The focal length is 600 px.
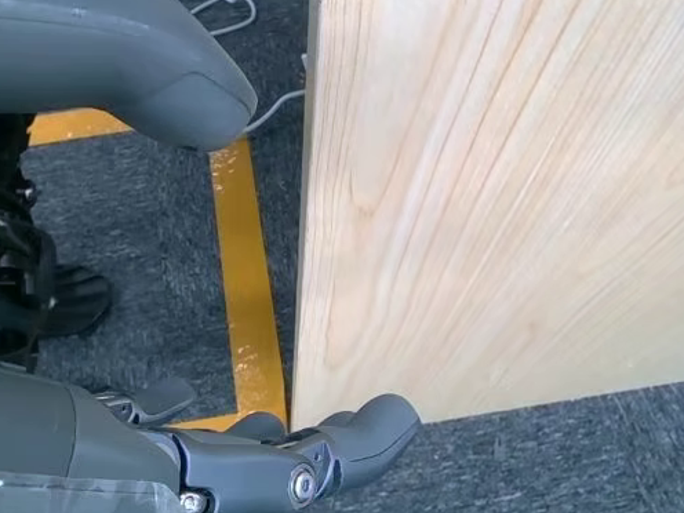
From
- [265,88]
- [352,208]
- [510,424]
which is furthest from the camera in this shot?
[265,88]

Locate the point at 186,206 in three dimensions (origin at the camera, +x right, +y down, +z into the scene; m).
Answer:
(-0.220, -0.071, 0.819)

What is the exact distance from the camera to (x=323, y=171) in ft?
0.808

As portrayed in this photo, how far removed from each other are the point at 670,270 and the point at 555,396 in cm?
31.8

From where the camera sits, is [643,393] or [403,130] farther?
[643,393]

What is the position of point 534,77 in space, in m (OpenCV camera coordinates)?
(0.069, -0.065, 0.229)

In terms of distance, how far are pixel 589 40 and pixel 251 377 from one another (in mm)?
580

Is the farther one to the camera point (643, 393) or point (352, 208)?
point (643, 393)

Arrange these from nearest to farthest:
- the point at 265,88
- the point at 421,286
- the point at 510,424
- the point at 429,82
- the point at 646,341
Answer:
the point at 429,82 → the point at 421,286 → the point at 646,341 → the point at 510,424 → the point at 265,88

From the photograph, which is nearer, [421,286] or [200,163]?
[421,286]

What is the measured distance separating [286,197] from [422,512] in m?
0.439

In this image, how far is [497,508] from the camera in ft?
2.232

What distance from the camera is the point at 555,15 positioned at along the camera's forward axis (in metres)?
0.205

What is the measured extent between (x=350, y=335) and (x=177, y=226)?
45.8cm

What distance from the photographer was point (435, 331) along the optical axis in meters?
0.448

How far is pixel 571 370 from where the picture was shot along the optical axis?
2.069ft

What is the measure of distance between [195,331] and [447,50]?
59.8 centimetres

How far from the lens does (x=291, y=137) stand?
89.5cm

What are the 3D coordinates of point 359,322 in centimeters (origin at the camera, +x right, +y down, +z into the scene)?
(1.0, 4.4, 40.3)

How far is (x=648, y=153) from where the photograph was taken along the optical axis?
0.971 feet

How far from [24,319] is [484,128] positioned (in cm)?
25.9

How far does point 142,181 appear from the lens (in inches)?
32.68

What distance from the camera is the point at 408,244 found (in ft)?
1.055
